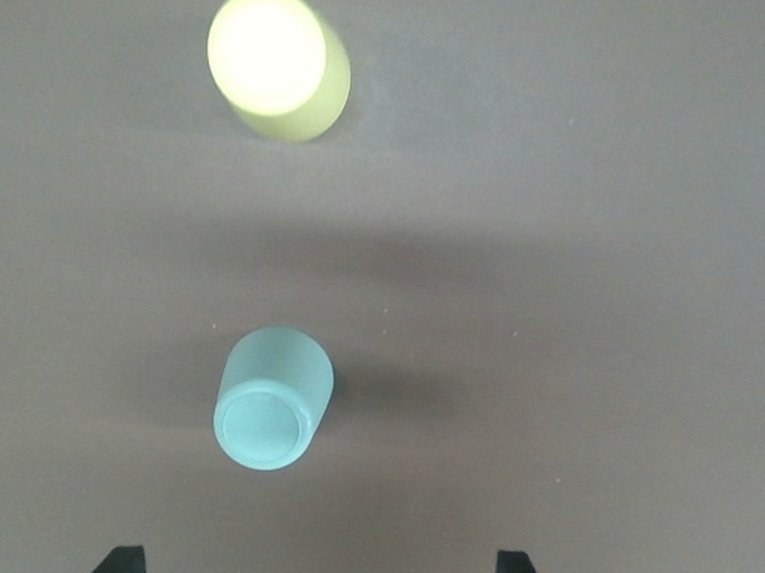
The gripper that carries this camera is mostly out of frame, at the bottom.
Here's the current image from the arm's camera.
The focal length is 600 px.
Measured sideways from the fingers, the position of the mint cup at pixel (x=278, y=377) is 3.7 cm left.
The gripper's remaining advance to be level with the mint cup at pixel (x=278, y=377) is 18.0 cm.
